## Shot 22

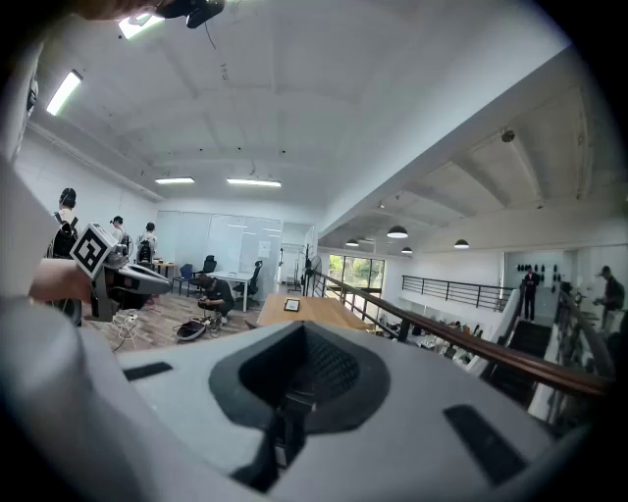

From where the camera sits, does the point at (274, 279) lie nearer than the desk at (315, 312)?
no
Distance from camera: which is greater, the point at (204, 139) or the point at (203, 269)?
point at (203, 269)
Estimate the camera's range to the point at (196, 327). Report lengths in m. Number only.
1.8
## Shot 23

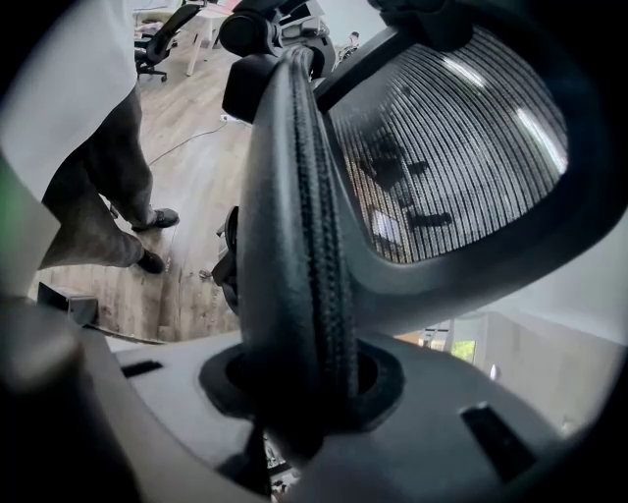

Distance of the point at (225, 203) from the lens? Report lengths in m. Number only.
1.0
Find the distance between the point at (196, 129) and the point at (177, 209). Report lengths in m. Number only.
0.8
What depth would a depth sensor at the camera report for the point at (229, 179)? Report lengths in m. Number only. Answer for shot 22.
2.8
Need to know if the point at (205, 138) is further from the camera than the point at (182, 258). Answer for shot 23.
yes
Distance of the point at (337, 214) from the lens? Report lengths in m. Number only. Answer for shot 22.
2.9
